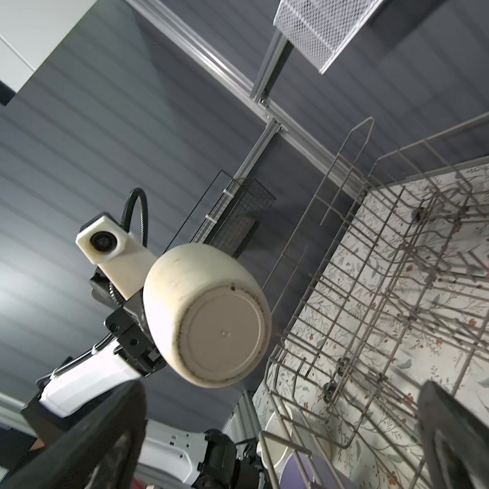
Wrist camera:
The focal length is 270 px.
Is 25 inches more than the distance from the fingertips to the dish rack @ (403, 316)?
yes
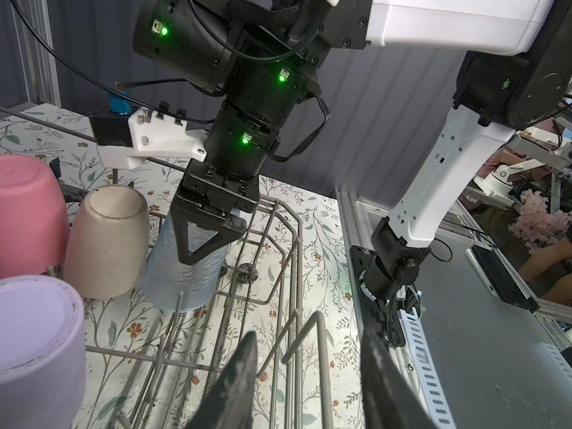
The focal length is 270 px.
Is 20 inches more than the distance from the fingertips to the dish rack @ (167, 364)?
yes
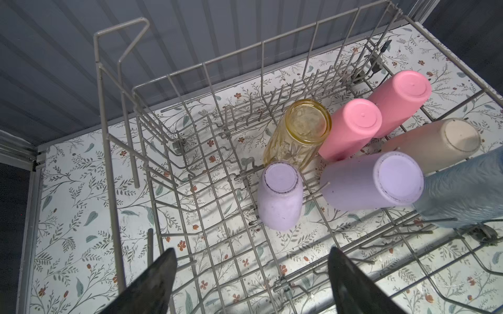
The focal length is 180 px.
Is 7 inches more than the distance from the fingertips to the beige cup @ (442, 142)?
no
